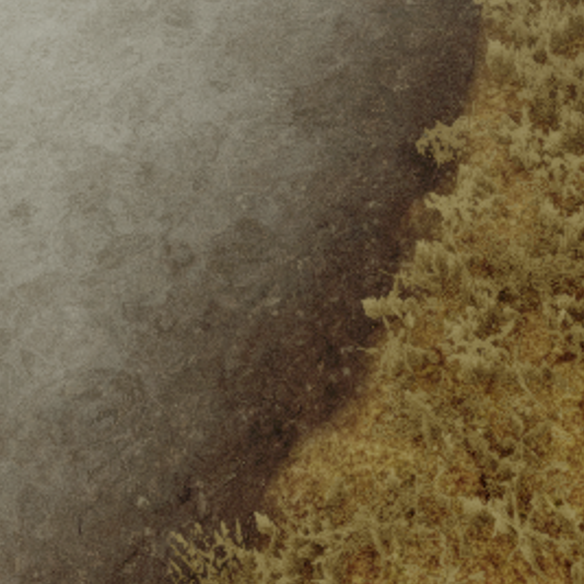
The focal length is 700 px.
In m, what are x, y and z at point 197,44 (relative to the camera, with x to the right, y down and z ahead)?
(-1.05, -2.75, 7.41)

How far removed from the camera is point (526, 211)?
211 inches

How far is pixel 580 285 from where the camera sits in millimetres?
4751

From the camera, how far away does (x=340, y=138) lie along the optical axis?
6.23 meters

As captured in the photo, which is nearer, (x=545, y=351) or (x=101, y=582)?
(x=545, y=351)

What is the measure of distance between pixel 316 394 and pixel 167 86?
150 inches

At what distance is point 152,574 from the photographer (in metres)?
5.24

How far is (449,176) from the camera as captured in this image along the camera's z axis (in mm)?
5700

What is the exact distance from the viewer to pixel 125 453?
18.6 ft

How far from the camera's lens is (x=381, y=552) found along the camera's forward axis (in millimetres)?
4553

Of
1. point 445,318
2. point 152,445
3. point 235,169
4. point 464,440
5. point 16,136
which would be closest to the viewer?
point 464,440

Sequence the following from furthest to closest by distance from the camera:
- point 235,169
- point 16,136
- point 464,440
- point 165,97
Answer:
1. point 16,136
2. point 165,97
3. point 235,169
4. point 464,440

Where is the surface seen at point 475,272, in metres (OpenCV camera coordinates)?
(1.38, -0.18, 5.30)

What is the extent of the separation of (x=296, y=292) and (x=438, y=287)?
1.15m

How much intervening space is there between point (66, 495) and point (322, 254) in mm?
2598

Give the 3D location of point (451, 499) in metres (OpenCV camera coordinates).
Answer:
(1.01, 1.24, 4.79)

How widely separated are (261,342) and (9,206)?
334 centimetres

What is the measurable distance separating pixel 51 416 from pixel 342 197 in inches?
115

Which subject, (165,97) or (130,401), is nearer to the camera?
(130,401)

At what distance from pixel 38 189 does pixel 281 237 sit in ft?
9.40

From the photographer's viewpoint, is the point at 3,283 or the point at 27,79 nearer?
the point at 3,283

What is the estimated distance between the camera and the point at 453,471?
4.84 metres

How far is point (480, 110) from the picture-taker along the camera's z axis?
5.85m
